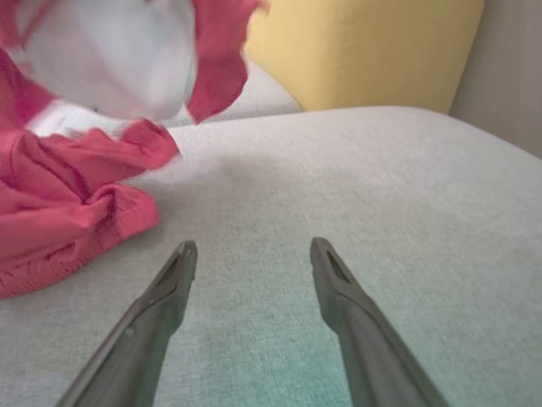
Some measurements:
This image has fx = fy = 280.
Query: Now find how far the spot at (271, 210) is from the garment at (16, 198). (Unit: cm) Return JSON.
Result: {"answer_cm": 16.8}
Query: Now find how far the spot at (161, 303) is from the spot at (490, 230). (Unit: cm) Return JSON.
Result: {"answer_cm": 24.1}
Query: Now find how far the spot at (176, 184) is from the spot at (20, 329). (Unit: cm) Return JSON.
Result: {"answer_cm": 15.9}
Query: Now find how far the spot at (283, 240) is from the spot at (303, 253). (Unit: cm) Return JSON.
Result: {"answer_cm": 1.8}
Query: Find the distance between the spot at (161, 303) and the camera. (Unit: cm) Return JSON.
Result: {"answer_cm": 7.5}
